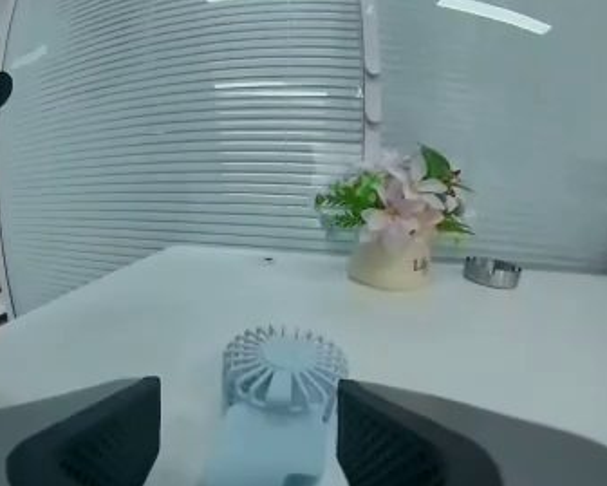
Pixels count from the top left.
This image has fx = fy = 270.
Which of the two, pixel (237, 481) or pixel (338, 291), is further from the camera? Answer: Pixel (338, 291)
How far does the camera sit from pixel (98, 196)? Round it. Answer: About 54 centimeters
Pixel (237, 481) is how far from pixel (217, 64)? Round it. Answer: About 65 centimeters
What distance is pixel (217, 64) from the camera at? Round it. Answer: About 50 centimeters
